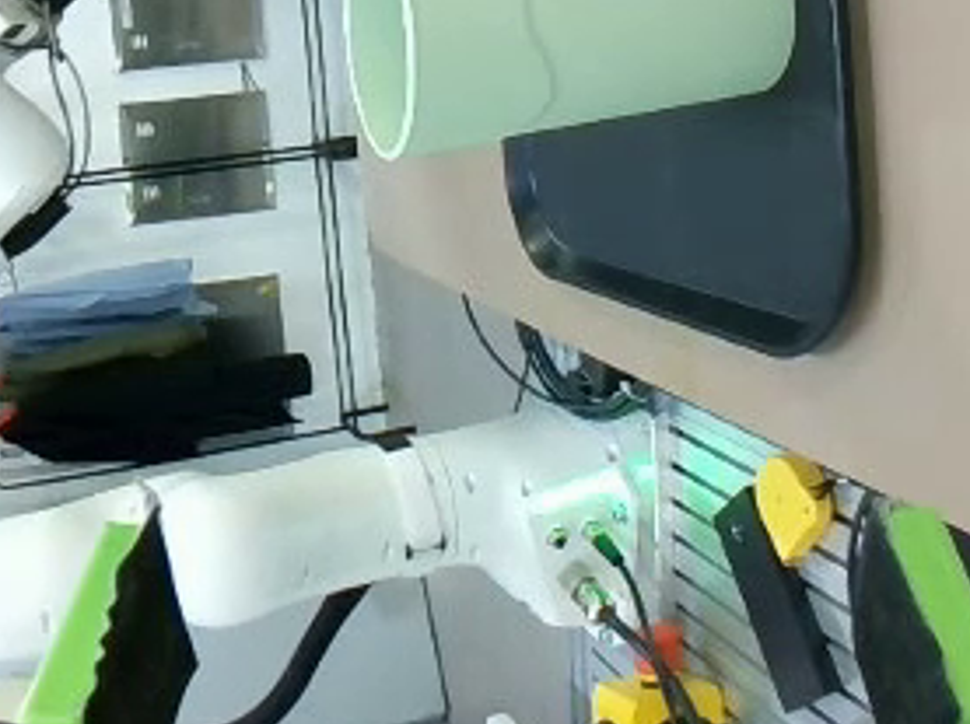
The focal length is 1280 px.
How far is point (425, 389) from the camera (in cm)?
398.6
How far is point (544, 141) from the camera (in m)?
0.725
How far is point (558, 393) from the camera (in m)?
1.013
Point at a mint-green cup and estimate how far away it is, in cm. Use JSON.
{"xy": [492, 33], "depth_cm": 42.5}
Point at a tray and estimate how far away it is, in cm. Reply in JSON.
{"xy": [709, 218], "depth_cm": 55.9}
